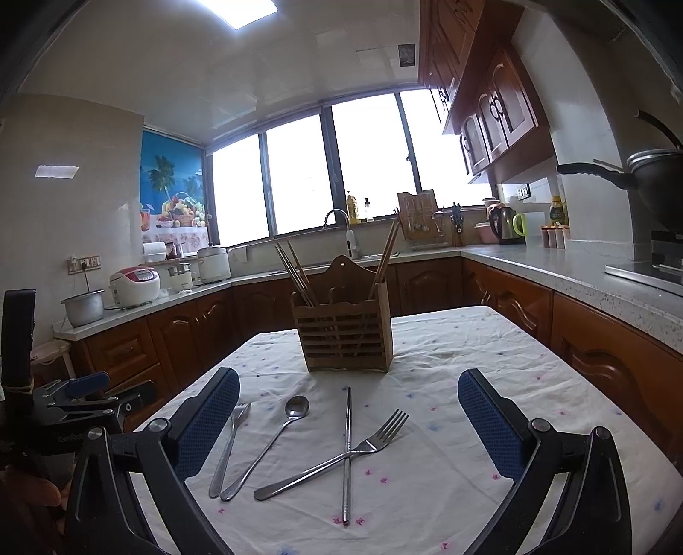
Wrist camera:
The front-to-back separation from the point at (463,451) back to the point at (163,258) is 142 centimeters.
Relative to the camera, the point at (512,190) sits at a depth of 154 centimeters.
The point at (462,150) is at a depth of 165 centimeters.
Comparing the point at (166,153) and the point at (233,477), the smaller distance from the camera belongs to the point at (233,477).
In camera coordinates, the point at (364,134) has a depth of 196 centimeters.
